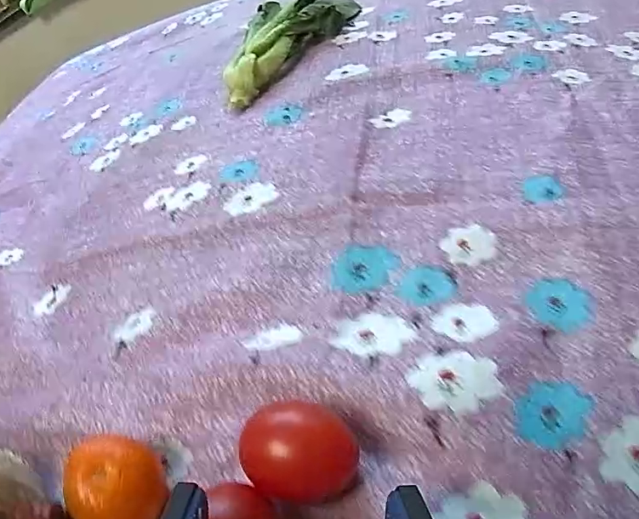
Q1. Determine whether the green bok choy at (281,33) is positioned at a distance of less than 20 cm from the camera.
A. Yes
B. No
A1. B. No

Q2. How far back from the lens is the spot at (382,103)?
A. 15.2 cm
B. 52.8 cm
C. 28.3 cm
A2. C. 28.3 cm

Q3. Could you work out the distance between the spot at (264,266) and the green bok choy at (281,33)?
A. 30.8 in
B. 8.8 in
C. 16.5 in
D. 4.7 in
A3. B. 8.8 in

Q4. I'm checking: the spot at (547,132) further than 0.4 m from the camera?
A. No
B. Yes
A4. A. No

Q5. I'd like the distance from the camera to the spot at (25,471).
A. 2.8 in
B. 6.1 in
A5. B. 6.1 in

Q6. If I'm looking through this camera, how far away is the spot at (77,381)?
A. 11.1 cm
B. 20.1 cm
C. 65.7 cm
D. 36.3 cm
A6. B. 20.1 cm

